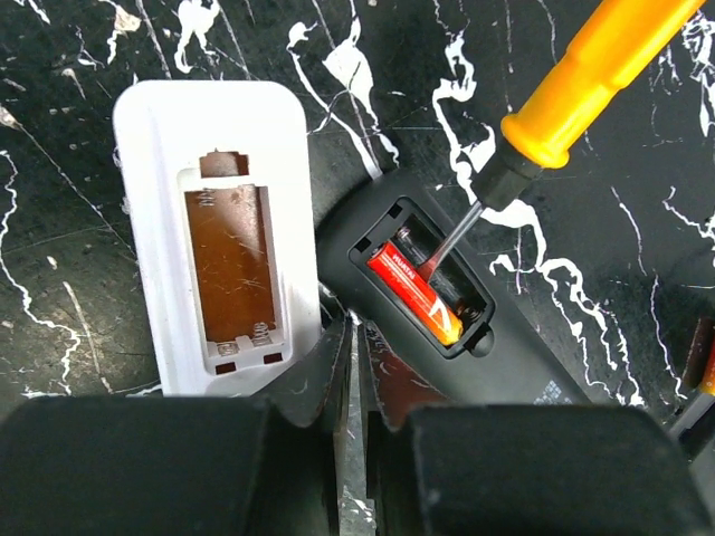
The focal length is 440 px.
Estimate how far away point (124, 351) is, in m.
0.130
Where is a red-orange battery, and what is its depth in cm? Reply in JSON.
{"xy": [388, 262], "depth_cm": 13.4}
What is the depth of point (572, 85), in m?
0.095
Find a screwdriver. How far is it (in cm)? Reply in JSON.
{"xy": [623, 34], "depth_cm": 8.6}
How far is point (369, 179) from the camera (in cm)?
15.2
